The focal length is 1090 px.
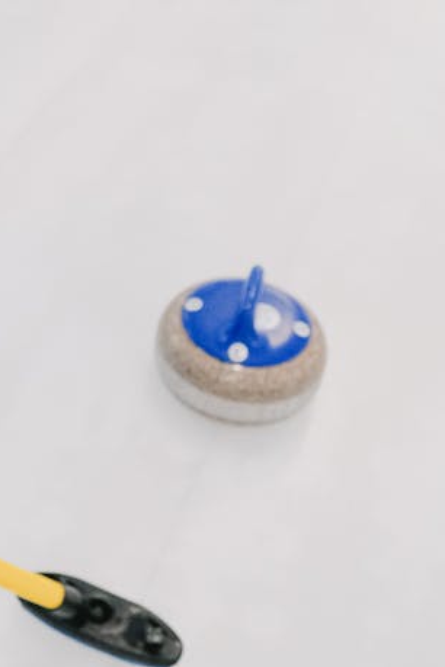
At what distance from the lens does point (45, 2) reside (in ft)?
7.09

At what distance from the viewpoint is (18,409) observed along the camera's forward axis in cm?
141

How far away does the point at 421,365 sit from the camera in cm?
159

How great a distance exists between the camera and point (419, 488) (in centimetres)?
143

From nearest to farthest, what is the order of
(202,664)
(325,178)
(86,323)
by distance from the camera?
(202,664), (86,323), (325,178)

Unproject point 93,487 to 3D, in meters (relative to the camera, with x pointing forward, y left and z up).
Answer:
(1.35, 0.16, -0.19)

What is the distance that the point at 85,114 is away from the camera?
1.89 meters

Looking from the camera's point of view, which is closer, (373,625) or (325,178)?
(373,625)

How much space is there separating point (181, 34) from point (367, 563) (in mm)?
1213

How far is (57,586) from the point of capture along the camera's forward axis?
44.8 inches

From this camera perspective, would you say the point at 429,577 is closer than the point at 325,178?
Yes

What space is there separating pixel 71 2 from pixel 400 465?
4.07ft

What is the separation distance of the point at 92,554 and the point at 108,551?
0.8 inches

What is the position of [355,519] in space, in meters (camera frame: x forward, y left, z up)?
(1.38, -0.16, -0.22)

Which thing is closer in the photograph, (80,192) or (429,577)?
(429,577)

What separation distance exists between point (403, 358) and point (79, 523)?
0.55 m

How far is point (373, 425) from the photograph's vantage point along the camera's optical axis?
1492 millimetres

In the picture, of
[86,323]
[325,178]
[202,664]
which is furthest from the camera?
[325,178]

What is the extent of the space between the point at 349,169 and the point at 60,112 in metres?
0.52

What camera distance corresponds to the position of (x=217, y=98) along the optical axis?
200 cm

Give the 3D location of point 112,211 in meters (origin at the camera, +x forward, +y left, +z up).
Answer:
(1.72, 0.18, 0.20)

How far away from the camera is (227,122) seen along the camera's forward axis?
1943mm

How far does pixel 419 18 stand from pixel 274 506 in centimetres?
138
